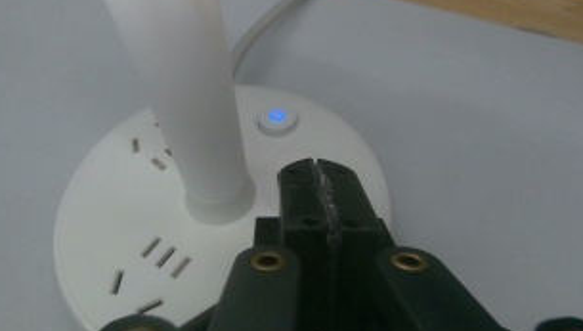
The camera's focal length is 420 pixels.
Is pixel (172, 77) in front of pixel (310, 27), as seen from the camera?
yes
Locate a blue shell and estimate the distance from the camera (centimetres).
No blue shell in view, so I can't say.
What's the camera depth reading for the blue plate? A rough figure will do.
No blue plate in view, so I can't say.
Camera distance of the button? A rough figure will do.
I'd estimate 16 centimeters.
